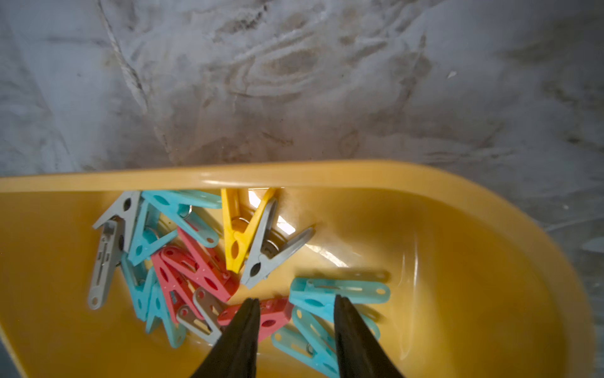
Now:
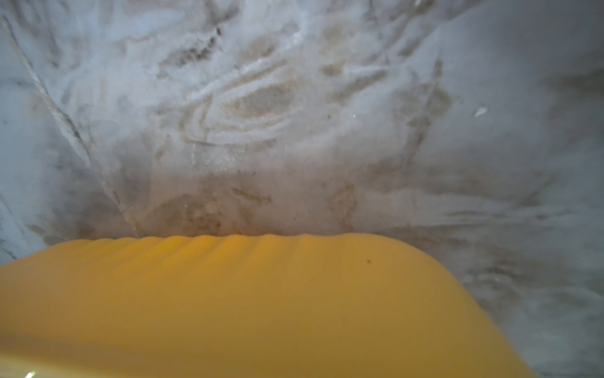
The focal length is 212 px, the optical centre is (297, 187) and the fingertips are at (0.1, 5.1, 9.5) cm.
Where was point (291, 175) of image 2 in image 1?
[310, 122]
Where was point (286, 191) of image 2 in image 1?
[305, 135]
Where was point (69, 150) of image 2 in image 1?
[131, 99]
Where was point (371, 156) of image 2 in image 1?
[372, 107]
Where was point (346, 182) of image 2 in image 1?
[352, 128]
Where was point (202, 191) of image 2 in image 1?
[238, 134]
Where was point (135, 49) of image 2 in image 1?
[198, 19]
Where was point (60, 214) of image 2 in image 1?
[112, 155]
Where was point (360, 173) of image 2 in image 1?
[363, 120]
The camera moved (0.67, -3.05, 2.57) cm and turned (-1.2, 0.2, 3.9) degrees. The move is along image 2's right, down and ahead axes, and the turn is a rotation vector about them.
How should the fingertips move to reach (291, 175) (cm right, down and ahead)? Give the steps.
Same point in image 1: (310, 122)
Lens distortion: small, but non-square pixels can throw off triangulation
Depth by eye ≈ 8.7 cm
Right of the camera = (x − centre x) × depth ÷ focal length = (291 − 297) × 8.7 ÷ 212 = -0.2 cm
Down from the camera = (y − centre y) × depth ÷ focal length = (175 − 187) × 8.7 ÷ 212 = -0.5 cm
From the fingertips = (right, down, depth) − fingertips = (-0.2, -0.5, 8.7) − (0.1, 5.1, 9.5) = (-0.3, -5.6, -0.8) cm
Would closing now pinch that exact spot? no
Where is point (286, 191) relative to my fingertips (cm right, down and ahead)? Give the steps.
Same point in image 1: (305, 135)
Lens distortion: small
Without the rotation = (305, 135) rotated by (1.2, -0.2, -3.9) degrees = (301, 130)
Disparity in y = 130 − 191 = -61 px
Pixels from centre = 130 − 187 = -57 px
Depth = (focal length × move down − pixels from centre × move ahead) ÷ disparity = (212 × (-3.05) − (-57) × 2.57) ÷ (-61) = (-646.6 − (-146.49)) ÷ (-61) = -500.11 ÷ (-61) = 8.2 cm
Right of the camera = (x − centre x) × depth ÷ focal length = (286 − 297) × 8.2 ÷ 212 = -0.4 cm
Down from the camera = (y − centre y) × depth ÷ focal length = (191 − 187) × 8.2 ÷ 212 = 0.2 cm
From the fingertips = (right, down, depth) − fingertips = (-0.4, 0.2, 8.2) − (0.1, 5.1, 9.5) = (-0.5, -4.9, -1.3) cm
Would closing now pinch that exact spot? no
